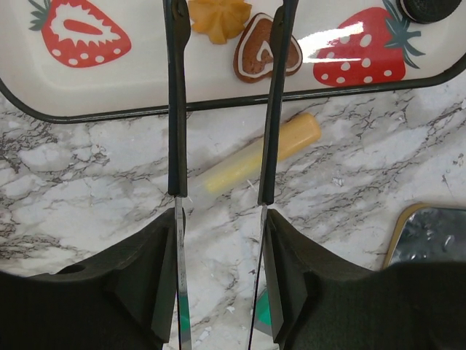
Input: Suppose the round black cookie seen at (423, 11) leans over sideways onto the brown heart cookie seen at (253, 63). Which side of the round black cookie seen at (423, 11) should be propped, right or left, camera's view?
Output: left
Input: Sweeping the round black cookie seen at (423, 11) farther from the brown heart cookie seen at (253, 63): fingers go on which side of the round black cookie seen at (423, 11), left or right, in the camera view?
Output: left
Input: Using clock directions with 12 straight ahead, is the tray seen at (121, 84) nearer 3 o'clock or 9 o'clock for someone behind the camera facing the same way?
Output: 9 o'clock
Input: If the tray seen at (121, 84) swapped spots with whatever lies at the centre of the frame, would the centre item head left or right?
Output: left
